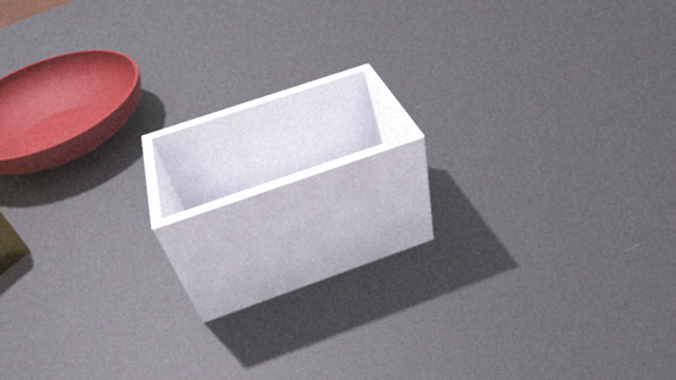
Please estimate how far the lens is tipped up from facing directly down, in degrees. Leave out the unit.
49
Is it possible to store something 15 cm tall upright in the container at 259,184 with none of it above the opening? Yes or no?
No.
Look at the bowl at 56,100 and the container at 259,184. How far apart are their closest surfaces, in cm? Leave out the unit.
12
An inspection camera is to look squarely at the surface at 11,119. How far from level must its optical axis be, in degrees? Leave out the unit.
60
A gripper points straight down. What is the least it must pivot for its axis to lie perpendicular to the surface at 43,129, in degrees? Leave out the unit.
0
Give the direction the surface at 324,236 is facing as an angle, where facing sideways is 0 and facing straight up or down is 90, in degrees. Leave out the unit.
0
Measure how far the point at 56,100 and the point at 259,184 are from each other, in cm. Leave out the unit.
30
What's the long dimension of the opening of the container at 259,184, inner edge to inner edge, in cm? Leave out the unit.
15
